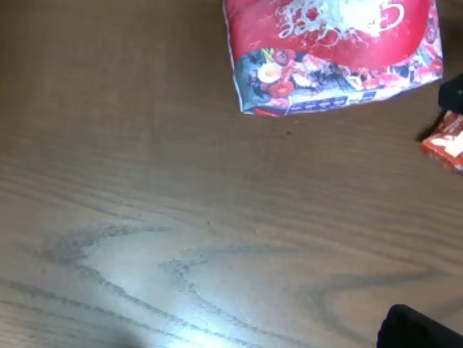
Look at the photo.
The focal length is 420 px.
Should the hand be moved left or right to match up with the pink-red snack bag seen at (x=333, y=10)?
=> Right, that's it.
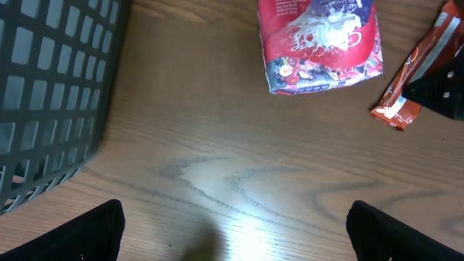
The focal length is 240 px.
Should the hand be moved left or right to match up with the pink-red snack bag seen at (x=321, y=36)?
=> Right, that's it.
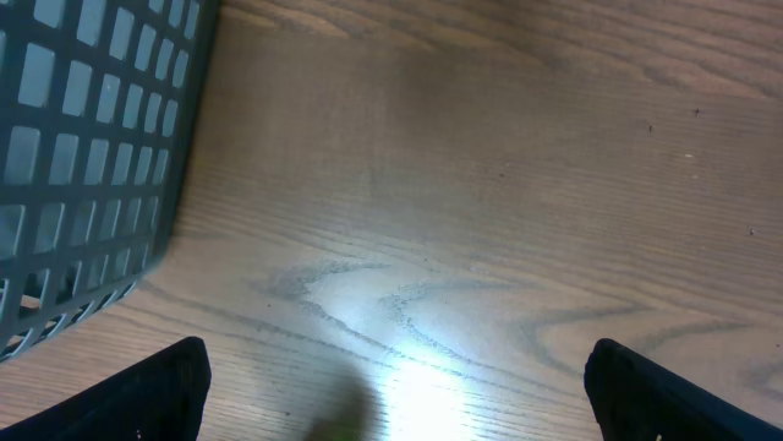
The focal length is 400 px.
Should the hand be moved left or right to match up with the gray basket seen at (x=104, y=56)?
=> Left, that's it.
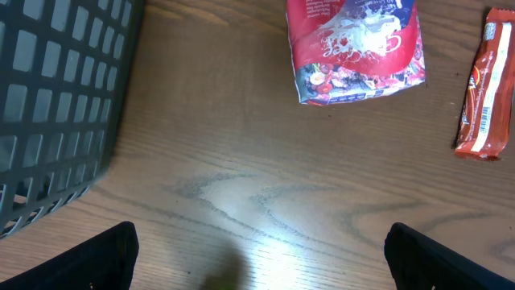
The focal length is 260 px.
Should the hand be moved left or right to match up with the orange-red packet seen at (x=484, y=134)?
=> Right, that's it.
